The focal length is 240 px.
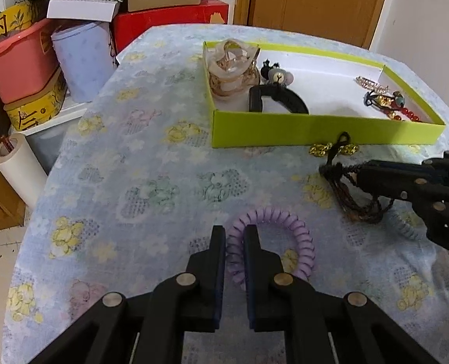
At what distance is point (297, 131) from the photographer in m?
0.174

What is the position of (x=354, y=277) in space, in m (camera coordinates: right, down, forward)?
(0.077, 0.059, 0.121)

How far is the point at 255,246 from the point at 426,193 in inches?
3.74

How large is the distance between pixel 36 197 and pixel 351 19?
164.9 cm

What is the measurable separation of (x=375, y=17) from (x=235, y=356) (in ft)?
5.258

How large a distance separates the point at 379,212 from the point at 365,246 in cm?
2.9

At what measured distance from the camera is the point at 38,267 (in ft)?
0.356

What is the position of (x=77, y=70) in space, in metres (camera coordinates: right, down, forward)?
(-0.446, -0.326, 0.565)

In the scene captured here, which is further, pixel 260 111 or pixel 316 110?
pixel 316 110

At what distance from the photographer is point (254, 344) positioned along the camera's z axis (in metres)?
0.098

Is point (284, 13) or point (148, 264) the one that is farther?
point (284, 13)

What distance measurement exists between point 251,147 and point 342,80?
0.654 feet

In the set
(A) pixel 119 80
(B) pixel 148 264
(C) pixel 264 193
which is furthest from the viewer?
(A) pixel 119 80

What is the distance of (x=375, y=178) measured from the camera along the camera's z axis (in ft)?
0.438

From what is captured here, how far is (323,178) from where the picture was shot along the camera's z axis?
0.168 metres

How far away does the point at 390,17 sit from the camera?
936 millimetres

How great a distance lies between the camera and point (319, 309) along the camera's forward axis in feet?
0.206

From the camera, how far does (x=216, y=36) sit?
352mm

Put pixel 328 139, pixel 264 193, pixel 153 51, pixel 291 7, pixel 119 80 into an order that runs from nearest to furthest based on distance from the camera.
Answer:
pixel 264 193
pixel 328 139
pixel 119 80
pixel 153 51
pixel 291 7

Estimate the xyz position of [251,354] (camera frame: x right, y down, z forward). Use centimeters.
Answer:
(1.2, 8.5, 9.5)

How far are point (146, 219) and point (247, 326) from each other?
84mm

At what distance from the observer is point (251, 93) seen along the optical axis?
197 millimetres
